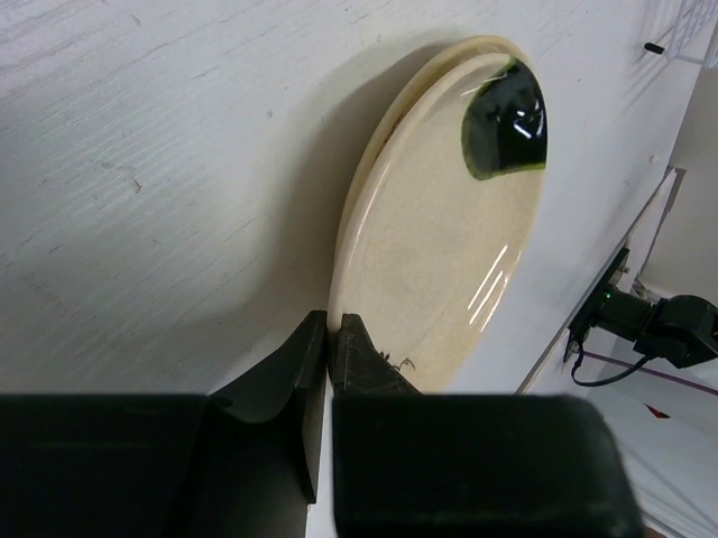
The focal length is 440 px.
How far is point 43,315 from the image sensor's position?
0.102m

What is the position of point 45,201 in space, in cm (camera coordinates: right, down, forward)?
(-6.6, -1.6, 9.4)

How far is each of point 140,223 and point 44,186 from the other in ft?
0.074

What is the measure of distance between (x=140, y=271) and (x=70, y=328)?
0.070 feet

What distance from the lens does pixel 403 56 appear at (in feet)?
0.516

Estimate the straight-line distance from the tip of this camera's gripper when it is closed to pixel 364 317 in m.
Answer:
0.025

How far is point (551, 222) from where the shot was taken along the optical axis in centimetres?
35.9

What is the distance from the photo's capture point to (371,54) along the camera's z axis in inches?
5.75

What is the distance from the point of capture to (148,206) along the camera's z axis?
111 mm

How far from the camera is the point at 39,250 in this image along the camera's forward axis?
0.096m

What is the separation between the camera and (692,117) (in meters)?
0.676

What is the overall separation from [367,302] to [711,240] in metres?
0.877

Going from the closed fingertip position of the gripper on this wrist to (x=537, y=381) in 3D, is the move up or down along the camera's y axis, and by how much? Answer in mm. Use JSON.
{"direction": "down", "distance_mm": 121}

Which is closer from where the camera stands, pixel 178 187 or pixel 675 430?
pixel 178 187

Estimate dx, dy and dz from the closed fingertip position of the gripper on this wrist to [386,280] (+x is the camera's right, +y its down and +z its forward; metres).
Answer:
(0.020, -0.014, 0.032)

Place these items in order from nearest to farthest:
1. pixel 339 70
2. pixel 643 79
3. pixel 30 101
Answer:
1. pixel 30 101
2. pixel 339 70
3. pixel 643 79

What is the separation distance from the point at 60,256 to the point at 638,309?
688mm

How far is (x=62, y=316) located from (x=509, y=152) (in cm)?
18.4

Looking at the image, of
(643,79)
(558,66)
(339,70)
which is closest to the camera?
(339,70)

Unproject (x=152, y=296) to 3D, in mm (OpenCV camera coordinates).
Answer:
(-55, 6, 121)

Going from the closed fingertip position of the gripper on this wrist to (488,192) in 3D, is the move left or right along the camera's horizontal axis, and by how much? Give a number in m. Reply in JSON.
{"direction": "right", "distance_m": 0.072}

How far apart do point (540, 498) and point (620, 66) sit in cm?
40.9

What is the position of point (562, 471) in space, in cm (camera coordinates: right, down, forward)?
(1.5, 1.4, 3.0)

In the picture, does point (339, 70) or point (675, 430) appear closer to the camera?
point (339, 70)

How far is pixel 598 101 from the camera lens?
330mm

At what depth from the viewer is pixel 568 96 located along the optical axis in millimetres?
284

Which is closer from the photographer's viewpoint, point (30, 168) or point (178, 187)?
point (30, 168)
